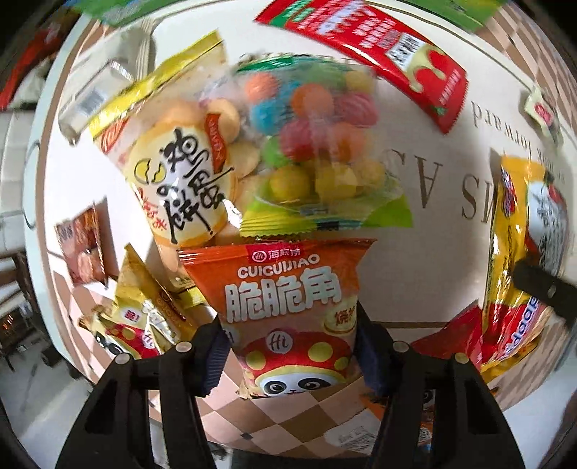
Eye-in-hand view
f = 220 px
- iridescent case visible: no
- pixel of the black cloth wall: not found
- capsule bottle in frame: no
- the orange Cuicuijiao snack bag camera range: 83mm
